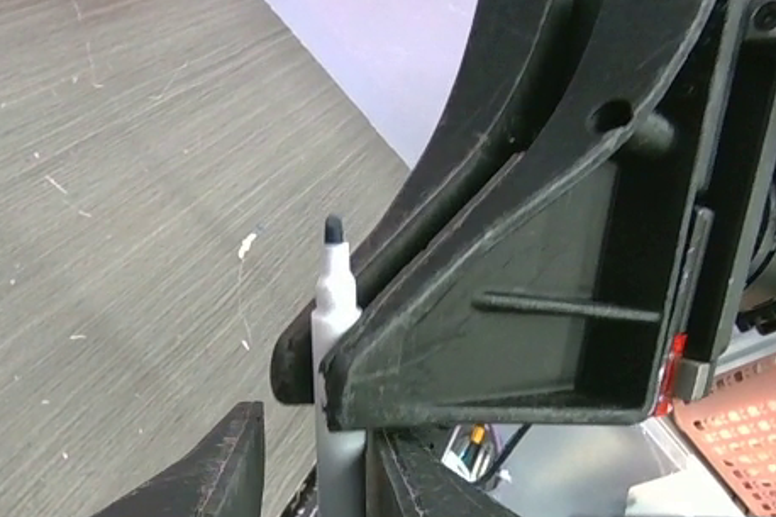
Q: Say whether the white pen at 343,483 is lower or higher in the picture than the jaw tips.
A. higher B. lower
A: B
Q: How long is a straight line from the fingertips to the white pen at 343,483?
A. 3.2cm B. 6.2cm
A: A
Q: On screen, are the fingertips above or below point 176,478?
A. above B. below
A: A
